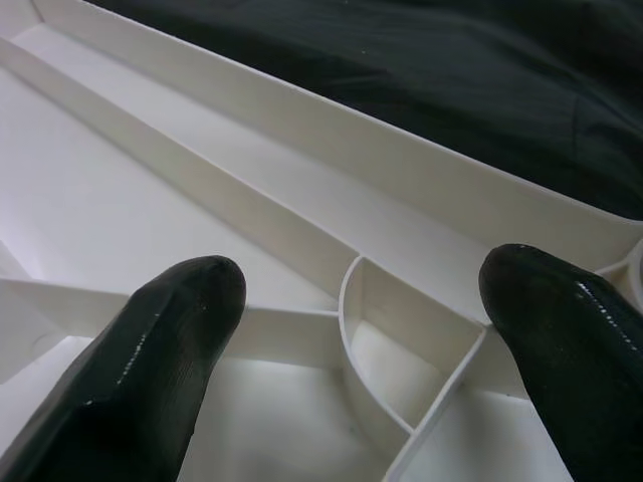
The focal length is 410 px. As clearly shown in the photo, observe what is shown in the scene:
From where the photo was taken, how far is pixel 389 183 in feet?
0.578

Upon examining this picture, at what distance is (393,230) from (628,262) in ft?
0.258

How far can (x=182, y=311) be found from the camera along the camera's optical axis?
0.069 m

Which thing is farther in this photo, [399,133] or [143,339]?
[399,133]

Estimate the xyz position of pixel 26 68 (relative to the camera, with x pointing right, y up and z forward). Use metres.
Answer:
(-0.195, 0.111, 0.260)

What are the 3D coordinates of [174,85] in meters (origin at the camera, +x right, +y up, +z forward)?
(-0.090, 0.091, 0.238)

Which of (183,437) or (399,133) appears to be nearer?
(183,437)

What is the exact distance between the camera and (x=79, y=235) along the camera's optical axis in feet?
0.572

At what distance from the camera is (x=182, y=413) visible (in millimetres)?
68

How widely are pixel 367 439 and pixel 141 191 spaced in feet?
0.499

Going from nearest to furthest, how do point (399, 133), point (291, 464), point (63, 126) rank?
point (291, 464)
point (399, 133)
point (63, 126)

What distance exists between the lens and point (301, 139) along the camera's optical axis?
0.194m

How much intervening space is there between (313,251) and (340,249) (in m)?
0.013

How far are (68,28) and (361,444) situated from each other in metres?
0.325

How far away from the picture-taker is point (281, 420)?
0.119 meters

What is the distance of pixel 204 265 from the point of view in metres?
0.086

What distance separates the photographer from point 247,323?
0.114 m

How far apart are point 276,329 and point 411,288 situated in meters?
0.039

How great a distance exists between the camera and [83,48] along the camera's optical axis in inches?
10.66

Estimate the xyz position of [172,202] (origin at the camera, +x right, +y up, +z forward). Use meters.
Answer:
(-0.072, 0.018, 0.187)

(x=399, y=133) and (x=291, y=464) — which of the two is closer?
(x=291, y=464)

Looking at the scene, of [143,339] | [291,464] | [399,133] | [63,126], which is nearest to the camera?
[143,339]

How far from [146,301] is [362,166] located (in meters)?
0.127
